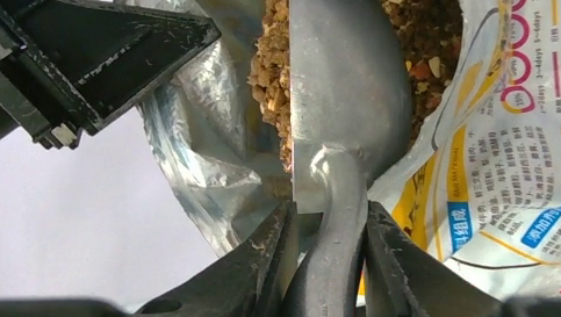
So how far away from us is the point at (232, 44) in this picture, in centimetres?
It's about 27 centimetres away.
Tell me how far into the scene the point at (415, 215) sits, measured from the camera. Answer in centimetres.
Roughly 22 centimetres.
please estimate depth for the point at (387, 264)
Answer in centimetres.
The point at (387, 264) sits about 10 centimetres away.
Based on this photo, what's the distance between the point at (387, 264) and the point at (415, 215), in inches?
My estimate is 5 inches.
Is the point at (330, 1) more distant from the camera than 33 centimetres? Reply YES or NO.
NO
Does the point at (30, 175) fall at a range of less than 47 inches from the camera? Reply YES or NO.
YES
